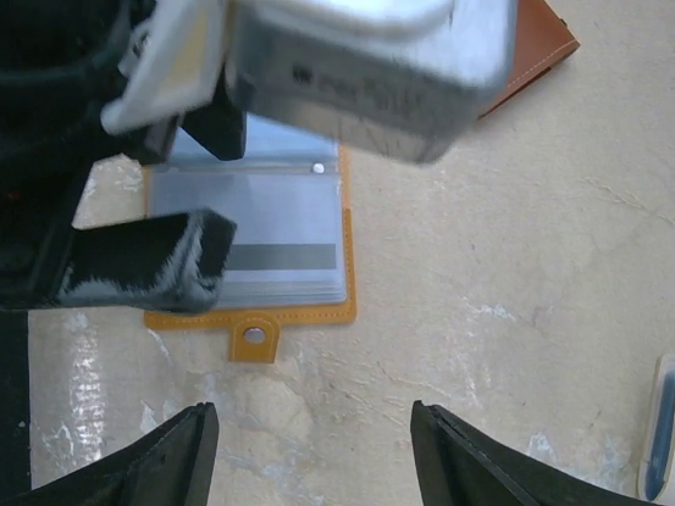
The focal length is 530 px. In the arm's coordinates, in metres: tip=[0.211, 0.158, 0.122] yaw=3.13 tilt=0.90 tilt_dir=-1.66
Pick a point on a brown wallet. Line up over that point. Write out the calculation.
Brown wallet: at (543, 40)
Where the gripper would land: (291, 409)
Gap right in the picture ~ 0.130 m
Gap up in the picture ~ 0.189 m
Picture right, in the arm's axes = (cos(yaw), sin(yaw)) = (cos(3.13), sin(3.13)) = (-1.000, 0.012)
Picture up, in the arm's axes = (-sin(yaw), cos(yaw)) = (-0.012, -1.000)
Move = gap right * picture right + gap up * picture up = 0.130 * (-1.000, 0.012) + 0.189 * (-0.012, -1.000) = (-0.132, -0.187) m
Target = tip + move = (0.211, 0.158) + (-0.132, -0.187) = (0.079, -0.029) m
Length of the move = sqrt((-0.132)**2 + (-0.187)**2) = 0.229 m
Already lined up (within 0.02 m)? 0.229 >= 0.02, so no
